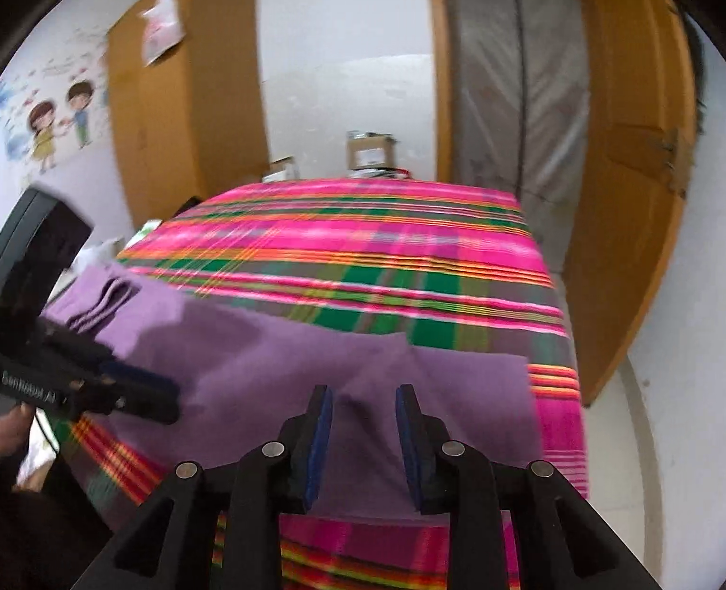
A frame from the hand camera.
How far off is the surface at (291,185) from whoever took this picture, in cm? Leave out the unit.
68.7

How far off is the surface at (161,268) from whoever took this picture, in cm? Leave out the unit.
36.3

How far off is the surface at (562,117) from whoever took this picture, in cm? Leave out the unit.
111.8

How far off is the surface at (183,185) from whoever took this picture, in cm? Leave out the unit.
113.7

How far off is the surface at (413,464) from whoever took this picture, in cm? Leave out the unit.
7.5

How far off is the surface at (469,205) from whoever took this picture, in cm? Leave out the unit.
47.6

